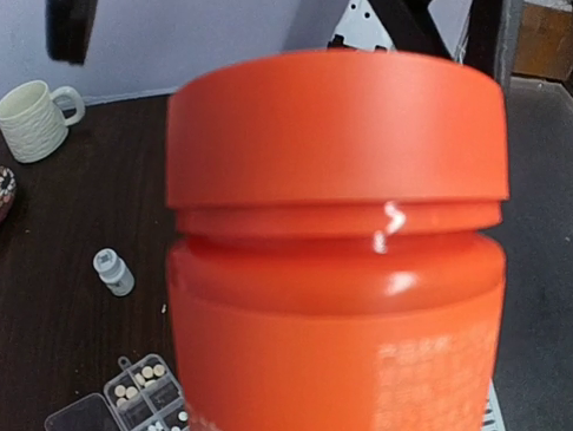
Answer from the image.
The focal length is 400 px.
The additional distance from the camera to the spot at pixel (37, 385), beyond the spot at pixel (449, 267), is 28.5 centimeters.
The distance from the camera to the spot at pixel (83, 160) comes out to 51.5 centimeters.
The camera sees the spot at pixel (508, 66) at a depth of 8.0 centimeters.
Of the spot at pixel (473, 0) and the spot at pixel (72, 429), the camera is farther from the spot at pixel (72, 429).
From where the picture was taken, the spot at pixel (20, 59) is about 56.1 centimeters away.
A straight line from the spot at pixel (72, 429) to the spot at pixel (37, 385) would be 6.3 centimeters long.
